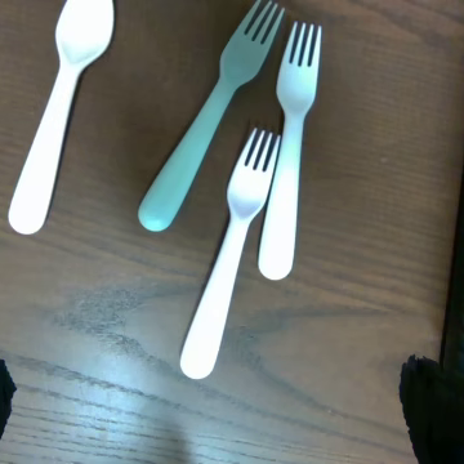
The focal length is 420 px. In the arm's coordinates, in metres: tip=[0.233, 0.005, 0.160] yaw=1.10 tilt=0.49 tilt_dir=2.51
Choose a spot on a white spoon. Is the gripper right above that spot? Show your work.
White spoon: pixel (59, 108)
Spot straight below the gripper: (176, 291)
Gap right in the image: about -0.075 m
Gap up in the image: about 0.114 m
Image right, in the arm's axes = (cos(yaw), sin(yaw)) = (cos(1.10), sin(1.10)) = (0.454, 0.891)
Image up, in the arm's axes = (-sin(yaw), cos(yaw)) = (-0.891, 0.454)
Move = gap right * image right + gap up * image up = -0.075 * (0.454, 0.891) + 0.114 * (-0.891, 0.454) = (-0.136, -0.015) m
New position = tip + move = (0.233, 0.005) + (-0.136, -0.015) = (0.097, -0.010) m
Distance to move = sqrt((-0.136)^2 + (-0.015)^2) = 0.137 m
Lined up (within 0.02 m)? 0.137 >= 0.02, so no
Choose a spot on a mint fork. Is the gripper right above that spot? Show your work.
Mint fork: pixel (205, 123)
Spot straight below the gripper: (176, 291)
Gap right in the image: about 0.016 m
Gap up in the image: about 0.107 m
Image right, in the arm's axes = (cos(yaw), sin(yaw)) = (cos(1.10), sin(1.10)) = (0.454, 0.891)
Image up, in the arm's axes = (-sin(yaw), cos(yaw)) = (-0.891, 0.454)
Move = gap right * image right + gap up * image up = 0.016 * (0.454, 0.891) + 0.107 * (-0.891, 0.454) = (-0.088, 0.063) m
New position = tip + move = (0.233, 0.005) + (-0.088, 0.063) = (0.145, 0.068) m
Distance to move = sqrt((-0.088)^2 + 0.063^2) = 0.108 m
Lined up (within 0.02 m)? 0.108 >= 0.02, so no
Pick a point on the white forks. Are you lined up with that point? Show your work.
White forks: pixel (231, 245)
Spot straight below the gripper: (176, 291)
Gap right in the image: about 0.034 m
Gap up in the image: about 0.030 m
Image right, in the arm's axes = (cos(yaw), sin(yaw)) = (cos(1.10), sin(1.10)) = (0.454, 0.891)
Image up, in the arm's axes = (-sin(yaw), cos(yaw)) = (-0.891, 0.454)
Move = gap right * image right + gap up * image up = 0.034 * (0.454, 0.891) + 0.030 * (-0.891, 0.454) = (-0.011, 0.044) m
New position = tip + move = (0.233, 0.005) + (-0.011, 0.044) = (0.222, 0.049) m
Distance to move = sqrt((-0.011)^2 + 0.044^2) = 0.045 m
Lined up (within 0.02 m)? 0.045 >= 0.02, so no
